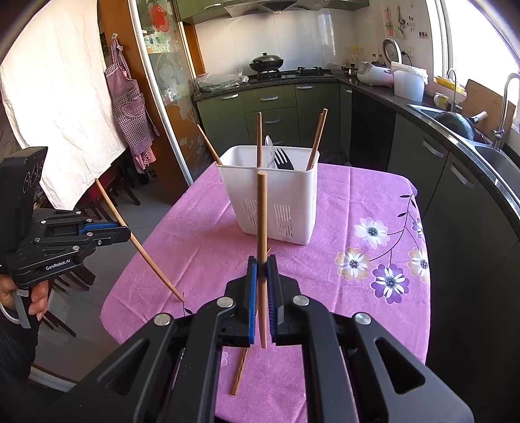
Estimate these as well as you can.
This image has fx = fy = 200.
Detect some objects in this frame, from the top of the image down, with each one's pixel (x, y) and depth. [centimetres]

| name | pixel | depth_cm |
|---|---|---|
| black wok | [266, 62] | 137.8 |
| gas stove | [316, 71] | 149.3 |
| white rice cooker | [369, 74] | 95.5 |
| checkered apron | [132, 117] | 99.9 |
| black fork | [282, 161] | 30.0 |
| white plastic basket | [292, 195] | 26.7 |

